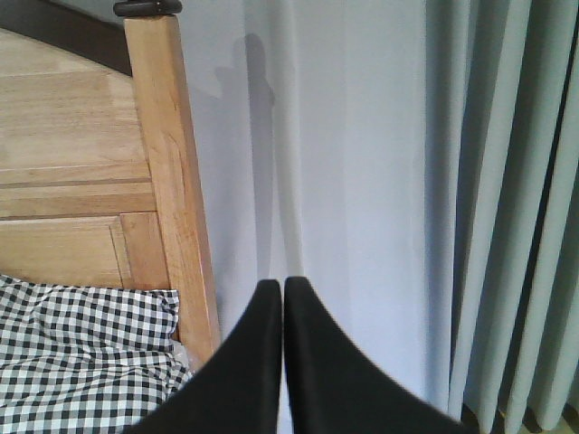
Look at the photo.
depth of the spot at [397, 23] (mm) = 718
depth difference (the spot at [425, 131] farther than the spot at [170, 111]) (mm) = 164
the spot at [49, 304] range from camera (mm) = 731
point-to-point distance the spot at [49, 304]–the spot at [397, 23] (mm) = 717
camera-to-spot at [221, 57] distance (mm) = 756
